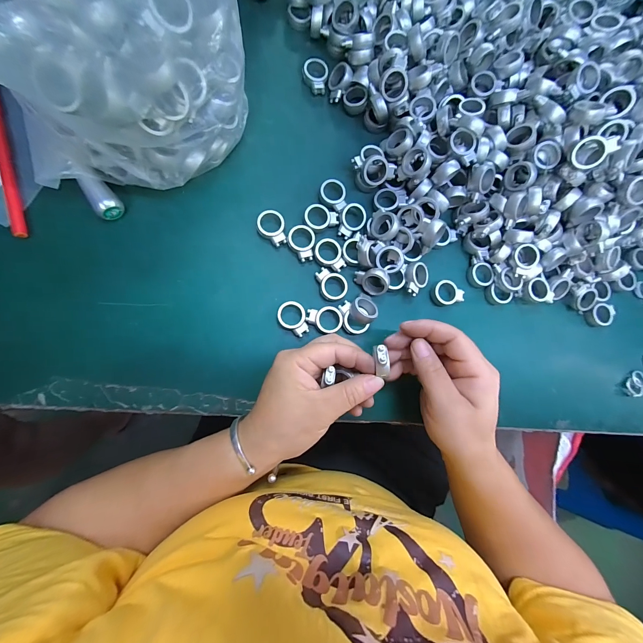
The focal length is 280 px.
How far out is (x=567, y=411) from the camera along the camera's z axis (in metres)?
0.31

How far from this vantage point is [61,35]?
6.26 inches

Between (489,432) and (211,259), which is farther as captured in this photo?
(211,259)

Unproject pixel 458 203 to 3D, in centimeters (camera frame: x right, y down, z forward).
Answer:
(14.7, -12.6, 30.4)

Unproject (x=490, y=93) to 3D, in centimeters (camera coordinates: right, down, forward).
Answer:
(17.2, -23.1, 28.8)

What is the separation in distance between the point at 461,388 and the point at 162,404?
9.80 inches

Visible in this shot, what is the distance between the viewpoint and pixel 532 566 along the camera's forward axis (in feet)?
0.76

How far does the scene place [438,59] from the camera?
0.928 feet

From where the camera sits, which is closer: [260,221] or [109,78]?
[109,78]

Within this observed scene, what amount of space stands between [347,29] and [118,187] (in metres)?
0.27

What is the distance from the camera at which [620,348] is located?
0.33 meters

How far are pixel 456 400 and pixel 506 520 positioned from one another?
11.1cm

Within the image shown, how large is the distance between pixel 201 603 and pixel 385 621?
9.5 centimetres

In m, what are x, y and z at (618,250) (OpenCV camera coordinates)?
(0.308, -0.074, 0.295)

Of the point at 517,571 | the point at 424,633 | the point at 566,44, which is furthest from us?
the point at 566,44

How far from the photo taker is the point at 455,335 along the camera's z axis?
22.1cm

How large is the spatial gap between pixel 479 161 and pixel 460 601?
35.7 centimetres

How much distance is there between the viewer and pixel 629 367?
325mm

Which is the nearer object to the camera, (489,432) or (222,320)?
(489,432)

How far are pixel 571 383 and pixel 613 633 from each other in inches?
8.07

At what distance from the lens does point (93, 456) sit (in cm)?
78.9

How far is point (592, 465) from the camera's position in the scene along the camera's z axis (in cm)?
84.0

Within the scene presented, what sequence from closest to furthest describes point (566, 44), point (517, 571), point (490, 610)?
point (490, 610)
point (517, 571)
point (566, 44)
